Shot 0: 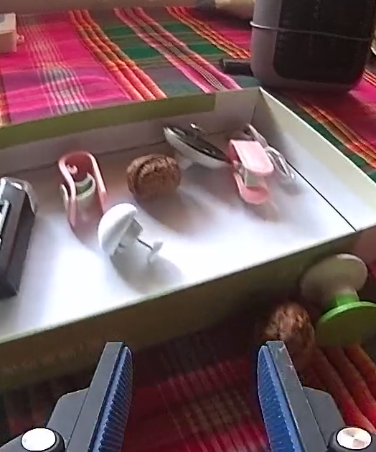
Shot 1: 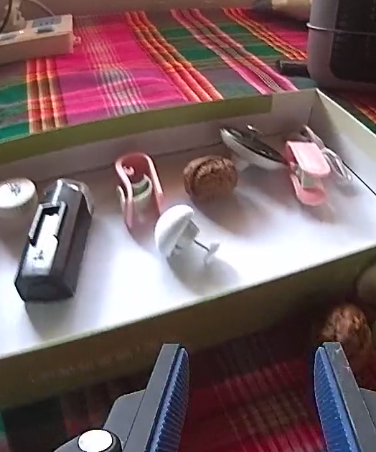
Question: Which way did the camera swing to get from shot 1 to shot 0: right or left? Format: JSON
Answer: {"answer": "right"}

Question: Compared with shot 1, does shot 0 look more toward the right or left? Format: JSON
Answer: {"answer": "right"}

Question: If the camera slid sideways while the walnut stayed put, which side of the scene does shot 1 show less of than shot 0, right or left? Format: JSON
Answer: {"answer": "right"}

